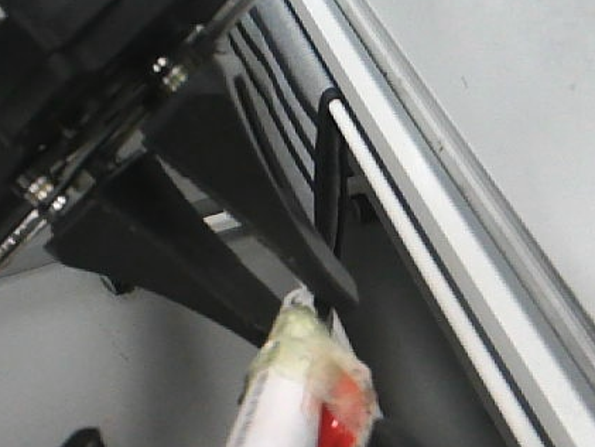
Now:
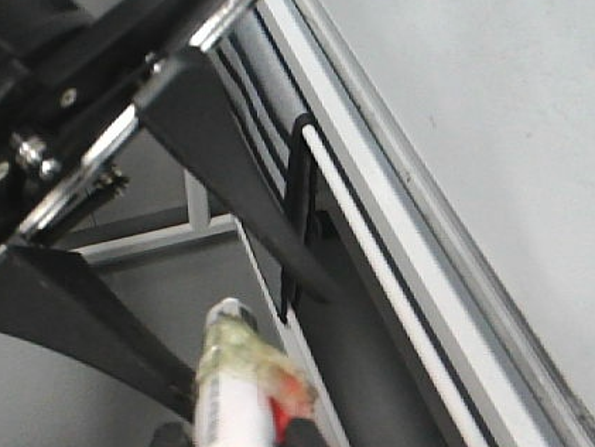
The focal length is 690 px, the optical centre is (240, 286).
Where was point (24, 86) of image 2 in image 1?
moved
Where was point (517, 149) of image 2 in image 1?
[561, 103]
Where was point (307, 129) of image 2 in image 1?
[334, 104]
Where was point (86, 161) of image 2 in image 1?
moved
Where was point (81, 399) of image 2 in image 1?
[122, 393]
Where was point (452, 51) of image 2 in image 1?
[483, 0]
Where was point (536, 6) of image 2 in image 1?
out of view
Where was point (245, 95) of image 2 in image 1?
[270, 74]
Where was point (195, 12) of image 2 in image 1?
moved
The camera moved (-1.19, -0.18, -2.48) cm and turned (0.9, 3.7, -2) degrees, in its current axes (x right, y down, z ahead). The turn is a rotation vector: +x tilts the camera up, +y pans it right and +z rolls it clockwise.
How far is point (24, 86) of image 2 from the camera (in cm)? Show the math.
Match in image 1: it moved, so can't triangulate
Depth ≈ 16.1 cm
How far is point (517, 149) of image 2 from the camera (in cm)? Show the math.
Match in image 1: (561, 103)
Lens distortion: small
Corrected for the turn = (561, 103) rotated by (-0.9, -3.7, 2) degrees = (513, 130)
Disparity in y = 130 − 149 = -19 px
Pixels from centre = 130 − 286 = -156 px
Depth = (focal length × move down − pixels from centre × move ahead) / disparity = (690 × (-0.18) − (-156) × (-2.48)) / (-19) = (-124.2 − 386.88) / (-19) = -511.08 / (-19) = 26.9 cm
